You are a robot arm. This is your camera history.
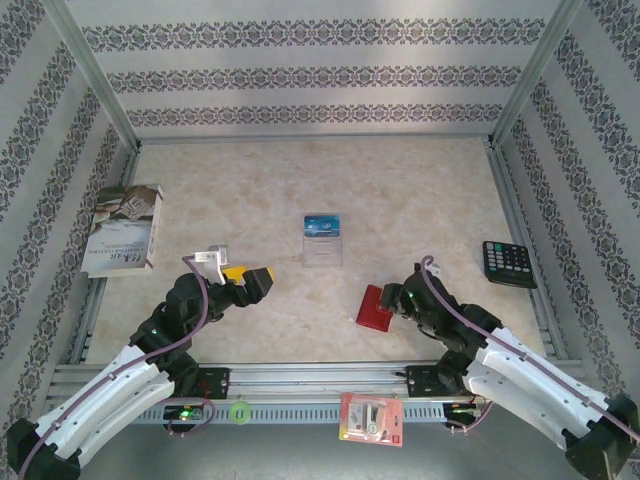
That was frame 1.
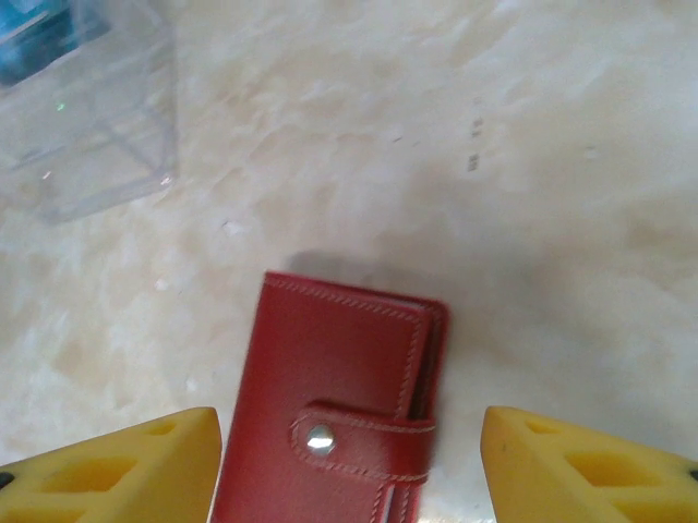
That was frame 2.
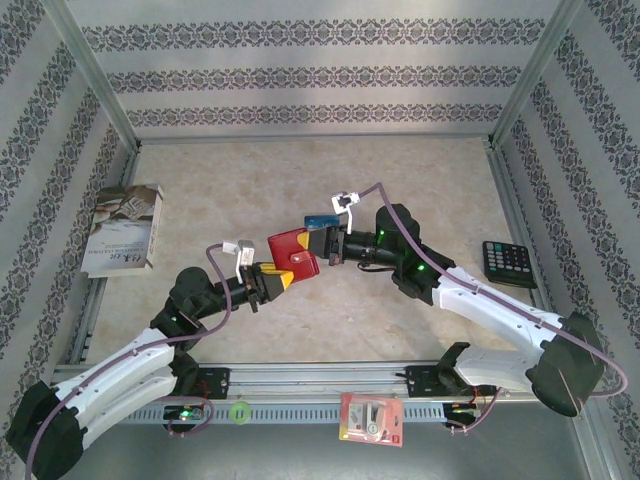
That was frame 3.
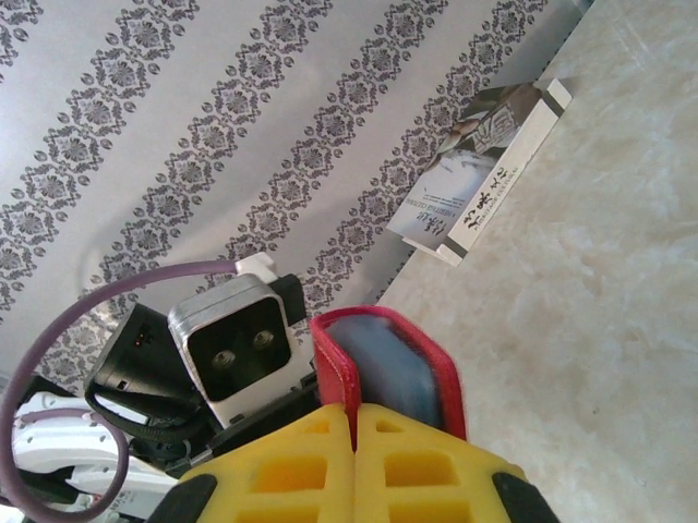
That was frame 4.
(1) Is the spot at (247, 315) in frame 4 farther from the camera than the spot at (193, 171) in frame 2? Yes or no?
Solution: no
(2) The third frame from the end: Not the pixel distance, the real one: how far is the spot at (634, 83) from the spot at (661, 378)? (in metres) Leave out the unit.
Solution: 0.099
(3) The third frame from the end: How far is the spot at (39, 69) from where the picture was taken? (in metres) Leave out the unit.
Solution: 0.234
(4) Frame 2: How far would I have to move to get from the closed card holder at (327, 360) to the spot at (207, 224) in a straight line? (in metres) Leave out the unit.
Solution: 0.102
